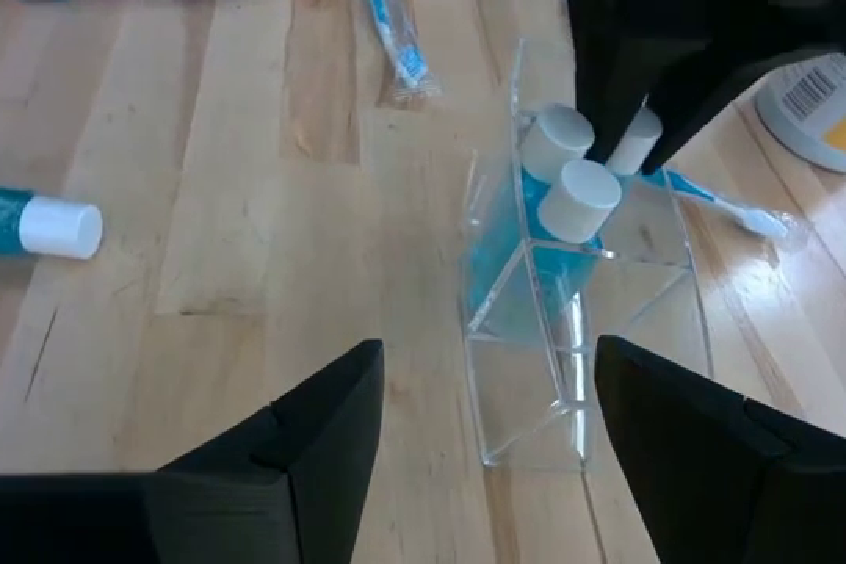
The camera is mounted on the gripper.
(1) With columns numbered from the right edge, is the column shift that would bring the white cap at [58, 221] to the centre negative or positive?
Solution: Negative.
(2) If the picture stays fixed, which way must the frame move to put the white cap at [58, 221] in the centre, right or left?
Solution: Left.
